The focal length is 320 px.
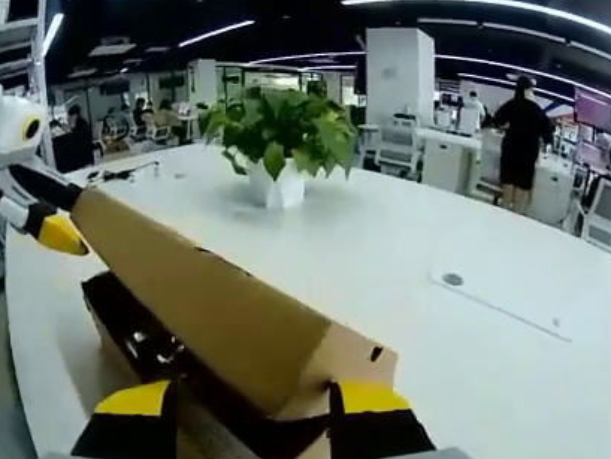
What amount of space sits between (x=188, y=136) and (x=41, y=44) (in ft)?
13.656

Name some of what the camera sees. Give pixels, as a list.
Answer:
- brown cardboard box (220, 447)

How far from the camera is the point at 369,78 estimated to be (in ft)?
17.617

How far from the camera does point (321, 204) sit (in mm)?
822

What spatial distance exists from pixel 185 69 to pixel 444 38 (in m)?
5.522

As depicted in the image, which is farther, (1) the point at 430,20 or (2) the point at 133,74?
(2) the point at 133,74

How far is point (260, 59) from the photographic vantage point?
20.230ft

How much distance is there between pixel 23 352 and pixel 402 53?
607.4 centimetres

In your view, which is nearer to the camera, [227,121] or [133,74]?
[227,121]

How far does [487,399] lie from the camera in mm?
270

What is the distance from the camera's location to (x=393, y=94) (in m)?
5.188

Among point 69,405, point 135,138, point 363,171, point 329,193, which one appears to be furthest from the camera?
point 135,138

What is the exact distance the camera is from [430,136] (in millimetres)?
2912

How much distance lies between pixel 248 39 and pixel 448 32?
4.046 m

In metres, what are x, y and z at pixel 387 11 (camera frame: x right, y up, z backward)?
(1.541, 3.616, -4.226)

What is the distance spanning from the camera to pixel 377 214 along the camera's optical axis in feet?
2.529

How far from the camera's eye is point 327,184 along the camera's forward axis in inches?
39.23

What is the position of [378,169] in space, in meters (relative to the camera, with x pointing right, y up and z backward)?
(0.882, 0.707, -3.637)
